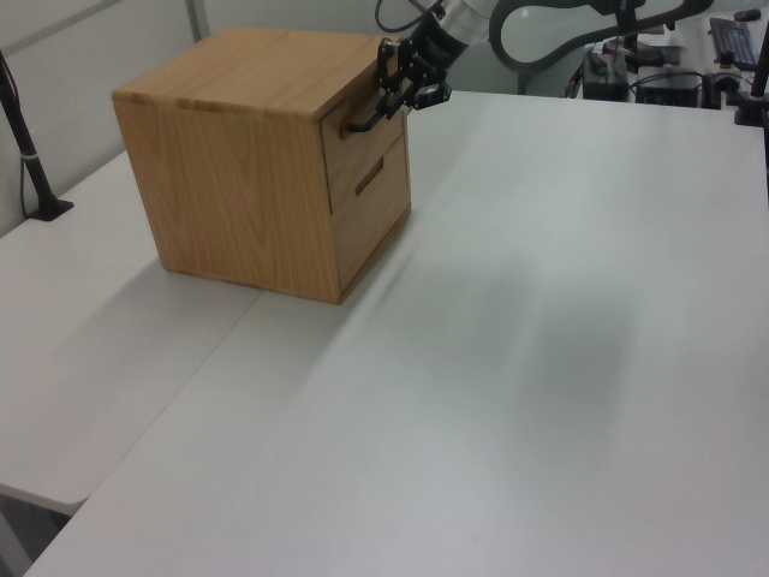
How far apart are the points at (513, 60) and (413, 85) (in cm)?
22.6
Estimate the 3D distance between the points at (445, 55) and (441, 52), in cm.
0.8
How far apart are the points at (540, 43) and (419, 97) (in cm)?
28.5
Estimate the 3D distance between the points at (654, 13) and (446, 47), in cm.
29.0
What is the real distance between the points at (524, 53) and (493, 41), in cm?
4.8
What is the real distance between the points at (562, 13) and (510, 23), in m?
0.06
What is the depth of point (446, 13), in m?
0.99
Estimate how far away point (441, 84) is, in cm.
109.8
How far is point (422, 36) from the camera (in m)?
1.03
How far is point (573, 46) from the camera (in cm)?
87.7
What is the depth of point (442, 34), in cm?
102.2
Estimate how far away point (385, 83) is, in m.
1.11
